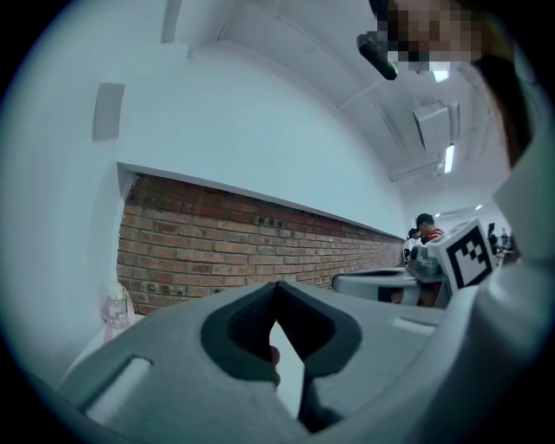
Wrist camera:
What's the z-distance of pixel [165, 162] from the camera (mm)? Digits only.
413

Please report the distance between the lens and pixel [368, 140]. [mm] Digits only.
2034

How far does pixel [163, 240] lie from the point of view of this shot (mm)? Digits only.
494

For pixel [272, 114] and pixel [312, 281], which is farther from the camera?
pixel [312, 281]

